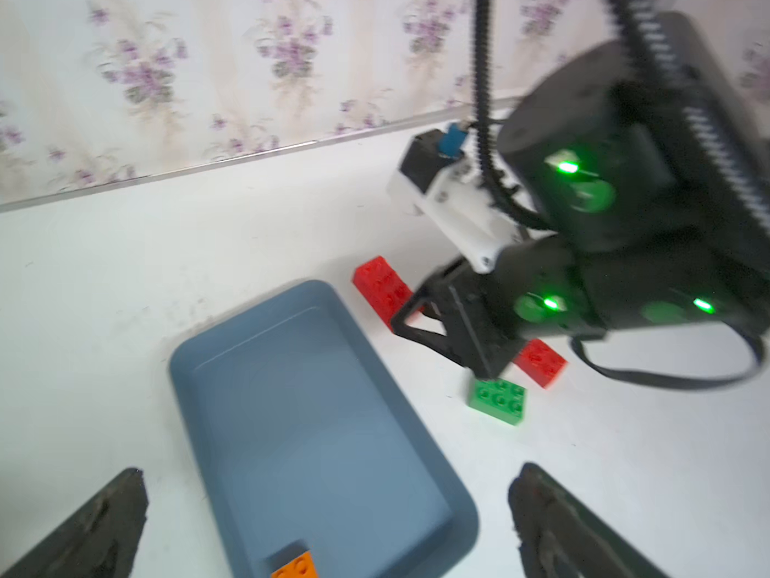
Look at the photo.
[INFO] measured fingertip distance to the blue-grey tray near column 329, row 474: 27.5 cm
[INFO] end effector to the green brick near column 498, row 396 axial: 20.9 cm
[INFO] the green brick near column 498, row 396 sideways correction: 16.2 cm to the right
